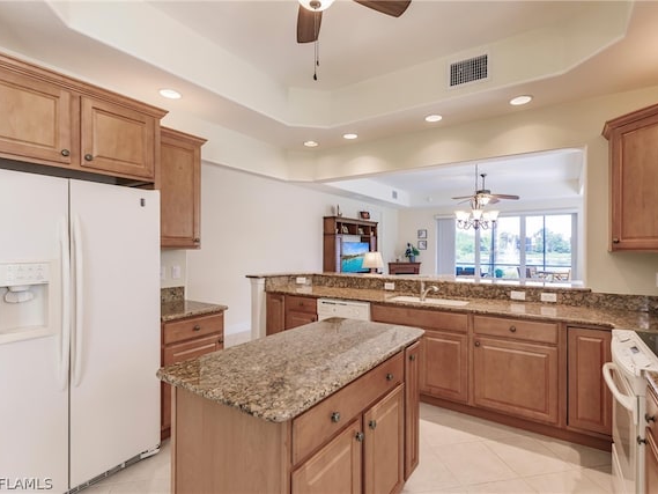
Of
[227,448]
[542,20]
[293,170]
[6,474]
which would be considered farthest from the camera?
[293,170]

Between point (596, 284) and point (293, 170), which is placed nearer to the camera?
point (596, 284)

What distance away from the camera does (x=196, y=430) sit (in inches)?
49.9

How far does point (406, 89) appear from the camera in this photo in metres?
3.18

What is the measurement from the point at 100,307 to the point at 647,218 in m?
3.48

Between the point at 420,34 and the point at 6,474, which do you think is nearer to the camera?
the point at 6,474

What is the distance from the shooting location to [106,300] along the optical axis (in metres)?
2.05

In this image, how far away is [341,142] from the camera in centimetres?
427

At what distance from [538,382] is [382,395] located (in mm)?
1578

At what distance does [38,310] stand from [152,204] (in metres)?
0.82

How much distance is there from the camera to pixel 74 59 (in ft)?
8.10

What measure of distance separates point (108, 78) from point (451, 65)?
2.77 meters

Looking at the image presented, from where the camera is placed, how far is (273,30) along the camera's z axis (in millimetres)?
2698

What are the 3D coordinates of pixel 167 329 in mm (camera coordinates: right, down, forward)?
(-1124, 573, 2453)

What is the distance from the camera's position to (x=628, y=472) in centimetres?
153

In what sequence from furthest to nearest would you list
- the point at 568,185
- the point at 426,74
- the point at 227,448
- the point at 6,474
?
the point at 568,185 → the point at 426,74 → the point at 6,474 → the point at 227,448

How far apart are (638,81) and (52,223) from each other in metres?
3.96

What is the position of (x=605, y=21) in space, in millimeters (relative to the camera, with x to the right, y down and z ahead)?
(1753, -1427, 2134)

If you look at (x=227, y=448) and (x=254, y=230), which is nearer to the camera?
(x=227, y=448)

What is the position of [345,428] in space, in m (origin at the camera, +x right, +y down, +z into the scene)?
(0.06, 0.69, 1.31)

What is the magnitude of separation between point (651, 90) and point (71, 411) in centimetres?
442

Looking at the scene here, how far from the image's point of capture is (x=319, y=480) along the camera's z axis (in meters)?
1.18

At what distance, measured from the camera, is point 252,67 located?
3239mm
